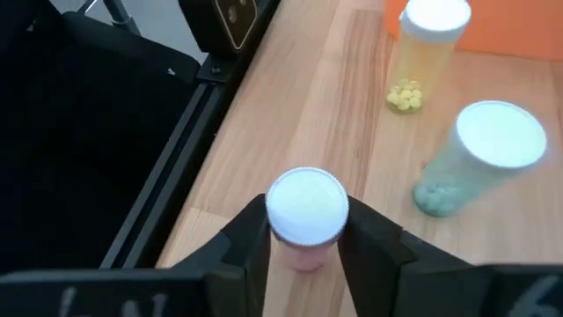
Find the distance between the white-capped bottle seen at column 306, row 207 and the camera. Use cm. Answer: 9 centimetres
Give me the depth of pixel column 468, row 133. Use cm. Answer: 9 centimetres
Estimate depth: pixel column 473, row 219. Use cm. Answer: 14 centimetres
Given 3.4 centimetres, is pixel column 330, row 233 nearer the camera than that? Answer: nope
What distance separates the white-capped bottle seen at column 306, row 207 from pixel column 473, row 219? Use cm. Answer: 10 centimetres
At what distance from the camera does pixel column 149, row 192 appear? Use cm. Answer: 17 centimetres
